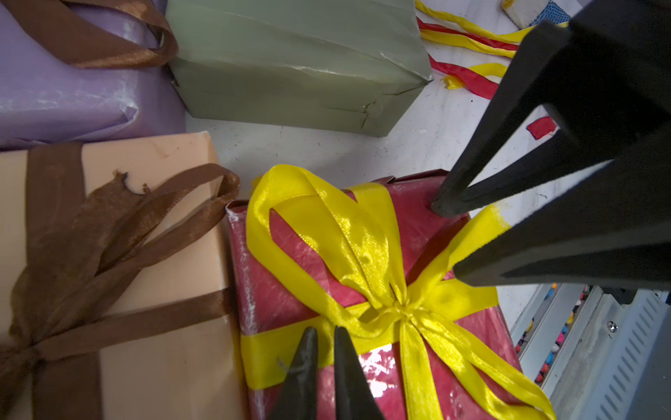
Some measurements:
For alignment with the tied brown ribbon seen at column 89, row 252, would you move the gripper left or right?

Left

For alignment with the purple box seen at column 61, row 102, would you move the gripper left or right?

Left

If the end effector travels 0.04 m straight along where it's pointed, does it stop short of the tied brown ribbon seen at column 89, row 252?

No

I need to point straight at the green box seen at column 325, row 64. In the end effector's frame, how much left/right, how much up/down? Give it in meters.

Left: 0.003 m, up: 0.096 m

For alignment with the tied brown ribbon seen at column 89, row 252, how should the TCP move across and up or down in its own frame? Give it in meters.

Left: 0.098 m, up: 0.029 m

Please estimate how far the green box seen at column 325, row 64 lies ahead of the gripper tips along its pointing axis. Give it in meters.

0.110 m

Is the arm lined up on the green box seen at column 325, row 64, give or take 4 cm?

No

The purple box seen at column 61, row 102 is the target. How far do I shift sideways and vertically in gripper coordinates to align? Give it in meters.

Left: 0.116 m, up: 0.080 m

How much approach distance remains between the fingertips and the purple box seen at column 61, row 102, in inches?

1.8 in

